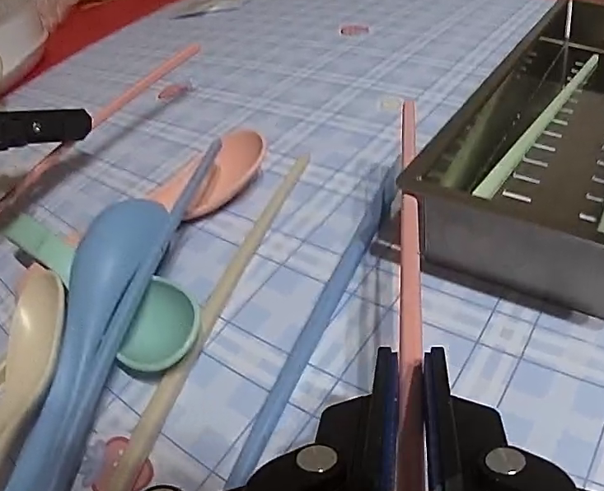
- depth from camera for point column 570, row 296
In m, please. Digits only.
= 0.162
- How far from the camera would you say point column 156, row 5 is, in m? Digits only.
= 0.618
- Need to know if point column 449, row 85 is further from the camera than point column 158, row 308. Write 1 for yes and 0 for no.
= 1
